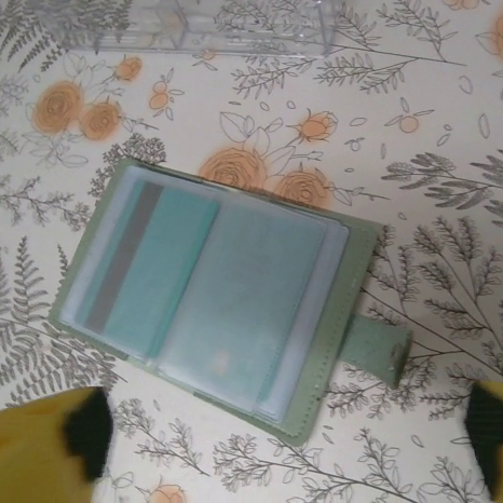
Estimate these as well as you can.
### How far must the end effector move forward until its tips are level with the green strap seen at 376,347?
about 3 in

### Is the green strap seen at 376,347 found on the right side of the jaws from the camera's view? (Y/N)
Y

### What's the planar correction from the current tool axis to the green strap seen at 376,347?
2 in right and 2 in down

